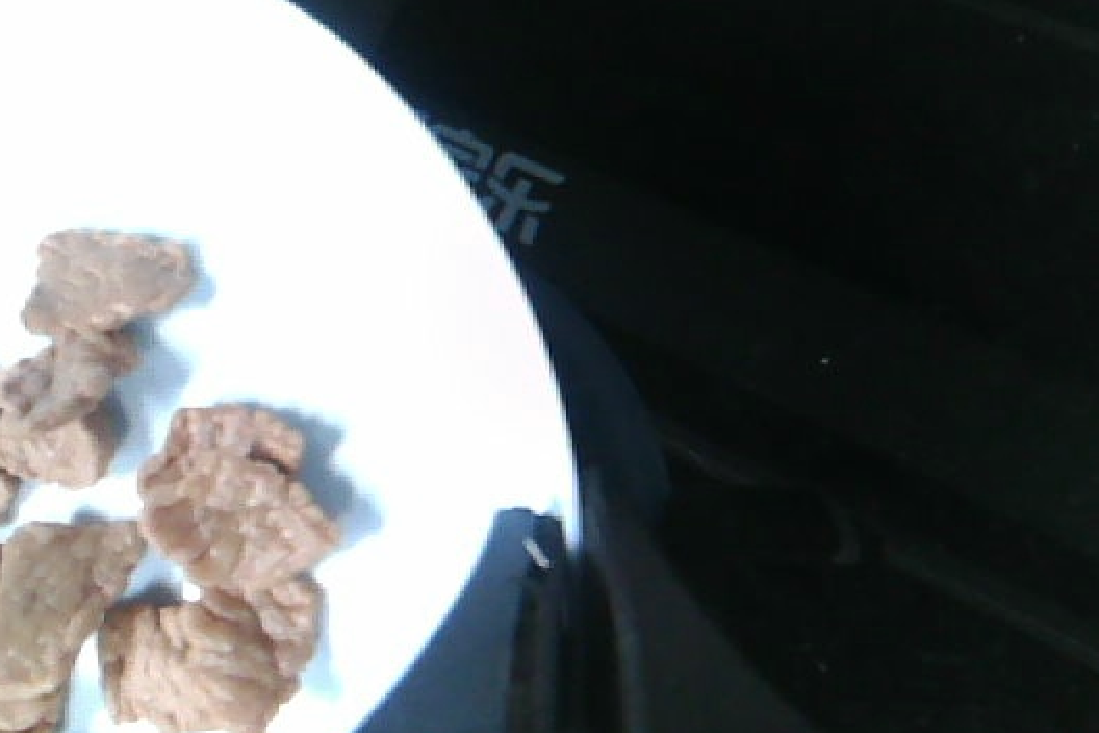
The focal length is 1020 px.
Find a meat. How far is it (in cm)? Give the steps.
Pixel: (100, 280)
Edge pixels: (38, 284), (192, 284)
Size in the image = 192 - 38 = 154 px
Actual size ≈ 2.2 cm
Distance from the camera = focal length * actual size / size in the image = 1020 * 2.2 / 154 = 14.6 cm
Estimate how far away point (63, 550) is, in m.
0.141
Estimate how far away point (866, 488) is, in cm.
17.2
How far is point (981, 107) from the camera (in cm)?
18.3
